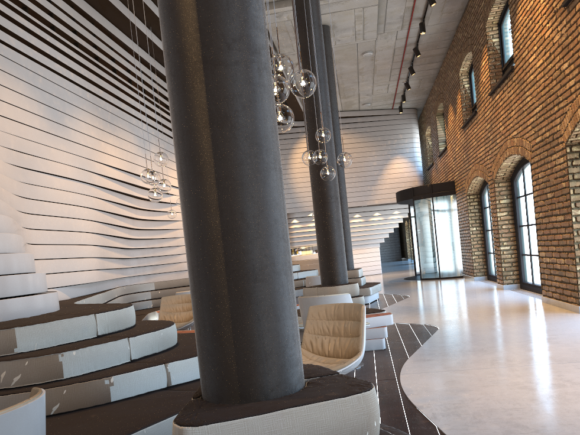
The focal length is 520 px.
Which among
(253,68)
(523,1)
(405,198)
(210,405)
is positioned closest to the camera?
(210,405)

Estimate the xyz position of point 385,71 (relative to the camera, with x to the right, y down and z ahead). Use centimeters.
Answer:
(274, -418, 1558)

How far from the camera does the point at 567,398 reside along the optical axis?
3472 mm

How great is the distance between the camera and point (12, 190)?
577 cm

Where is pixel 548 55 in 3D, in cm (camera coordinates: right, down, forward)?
(350, -217, 736)

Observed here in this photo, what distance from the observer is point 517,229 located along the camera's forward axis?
10.4 metres

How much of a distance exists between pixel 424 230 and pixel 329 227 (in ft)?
29.7

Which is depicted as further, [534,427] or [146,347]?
[146,347]

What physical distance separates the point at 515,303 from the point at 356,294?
3194 millimetres

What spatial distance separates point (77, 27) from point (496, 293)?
28.3 feet

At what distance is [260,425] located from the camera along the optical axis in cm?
152

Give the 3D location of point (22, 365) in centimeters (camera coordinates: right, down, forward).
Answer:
(-162, 89, 306)

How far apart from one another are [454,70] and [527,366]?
10897 millimetres

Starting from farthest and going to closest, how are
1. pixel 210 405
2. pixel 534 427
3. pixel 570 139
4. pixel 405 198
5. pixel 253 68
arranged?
pixel 405 198 > pixel 570 139 > pixel 534 427 > pixel 253 68 > pixel 210 405

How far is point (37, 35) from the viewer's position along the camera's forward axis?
698 centimetres

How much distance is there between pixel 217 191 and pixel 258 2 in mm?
671

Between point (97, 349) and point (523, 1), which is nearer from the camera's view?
point (97, 349)

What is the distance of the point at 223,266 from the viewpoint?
1701 mm

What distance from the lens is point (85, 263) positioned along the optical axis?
722 centimetres

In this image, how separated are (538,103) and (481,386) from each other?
5382 millimetres

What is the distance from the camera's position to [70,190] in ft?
23.4

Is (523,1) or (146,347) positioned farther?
(523,1)

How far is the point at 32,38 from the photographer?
22.3 feet
